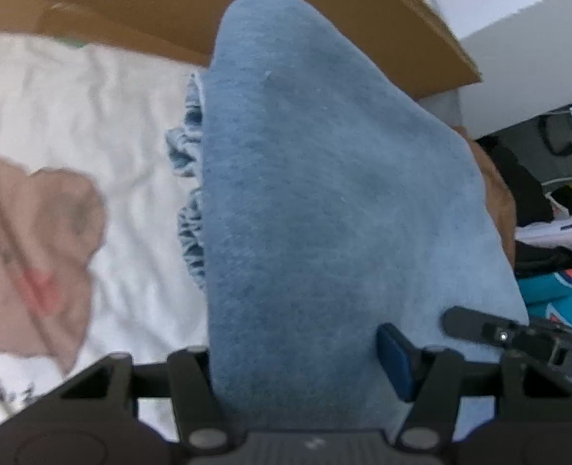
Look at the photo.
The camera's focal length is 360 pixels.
The white printed bedsheet at (x=89, y=108) has a depth from the camera of 270 millimetres.
Seen from the camera, the spot at pixel (x=61, y=77) lies at a depth of 257 millimetres.
The depth of the spot at pixel (x=547, y=377) is 71 millimetres.
Comparing how far the spot at pixel (x=507, y=226) and the spot at pixel (x=448, y=427) are from the camera, the farther is the spot at pixel (x=507, y=226).
Seen from the camera, the spot at pixel (x=31, y=367) lies at a depth of 197 millimetres.
The distance from the camera to the spot at pixel (x=124, y=105) is 293 millimetres.
Measured in 3D, the distance from the white printed bedsheet at (x=89, y=108) to the spot at pixel (x=547, y=377) is 344 millimetres.
